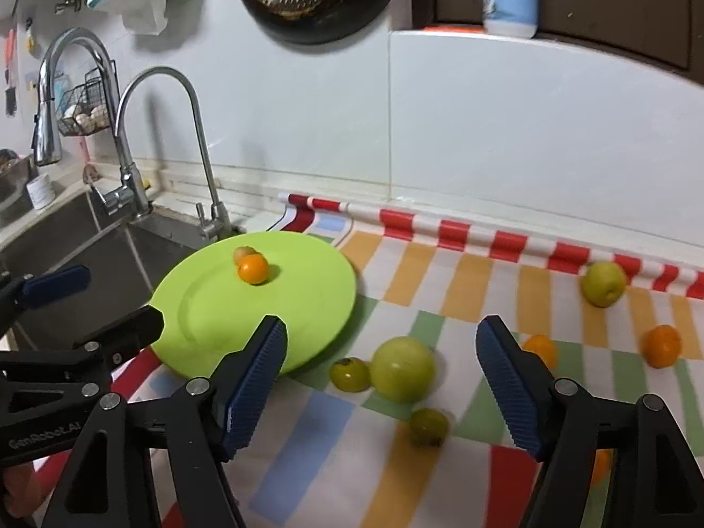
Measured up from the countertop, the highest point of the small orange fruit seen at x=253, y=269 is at 32 mm.
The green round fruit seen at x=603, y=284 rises 44 mm from the countertop.
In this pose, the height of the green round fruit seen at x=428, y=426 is 23 mm.
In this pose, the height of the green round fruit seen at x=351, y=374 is 26 mm.
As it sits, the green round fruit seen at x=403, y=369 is 41 mm tall.
